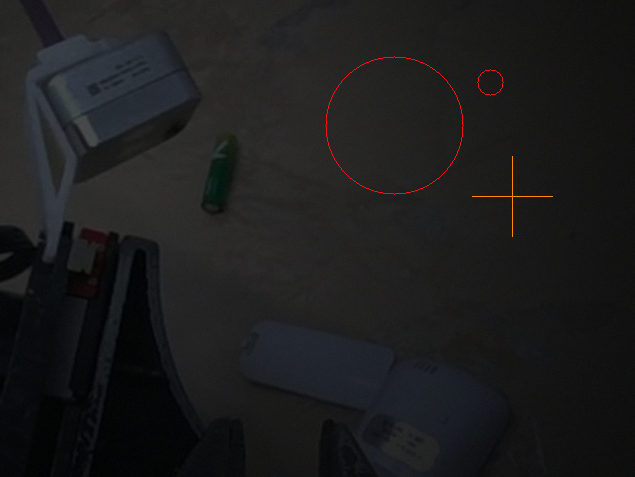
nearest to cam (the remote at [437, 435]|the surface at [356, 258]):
the remote at [437, 435]
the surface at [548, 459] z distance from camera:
0.264 metres
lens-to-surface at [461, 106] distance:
0.372 metres
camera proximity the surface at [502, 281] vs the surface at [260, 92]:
the surface at [502, 281]
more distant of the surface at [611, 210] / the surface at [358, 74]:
the surface at [358, 74]
